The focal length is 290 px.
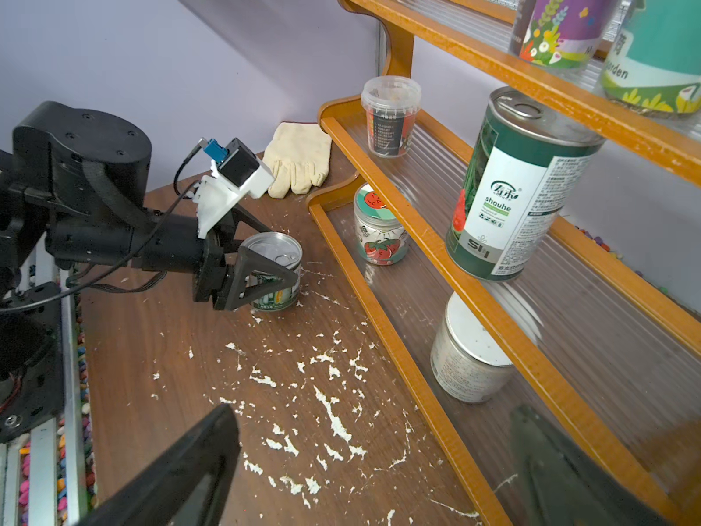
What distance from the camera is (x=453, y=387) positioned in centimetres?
30.8

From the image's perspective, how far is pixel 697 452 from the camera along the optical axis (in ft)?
0.550

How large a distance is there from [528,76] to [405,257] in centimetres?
30.8

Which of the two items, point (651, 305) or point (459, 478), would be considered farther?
point (459, 478)

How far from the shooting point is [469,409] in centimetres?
32.8

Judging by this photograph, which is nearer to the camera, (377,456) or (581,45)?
(581,45)

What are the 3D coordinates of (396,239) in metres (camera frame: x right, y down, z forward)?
(0.066, -0.031, 0.408)

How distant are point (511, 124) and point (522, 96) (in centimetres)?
3.3

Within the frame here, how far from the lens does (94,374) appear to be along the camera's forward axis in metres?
0.386

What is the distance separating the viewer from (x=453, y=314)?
27.3cm

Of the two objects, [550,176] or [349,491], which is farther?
[349,491]

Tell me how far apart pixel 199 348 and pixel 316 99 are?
0.574 metres

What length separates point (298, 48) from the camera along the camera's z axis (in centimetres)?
62.1

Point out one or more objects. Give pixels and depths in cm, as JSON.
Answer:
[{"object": "short tin can", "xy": [277, 248], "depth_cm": 37.9}, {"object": "white-lid jar", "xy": [472, 360], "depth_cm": 25.7}]

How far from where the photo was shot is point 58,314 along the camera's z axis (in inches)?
16.90

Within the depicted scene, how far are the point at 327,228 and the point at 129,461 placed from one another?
0.350m

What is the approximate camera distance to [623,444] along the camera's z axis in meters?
0.173

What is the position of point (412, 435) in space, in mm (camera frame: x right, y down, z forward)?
(69, 175, 321)
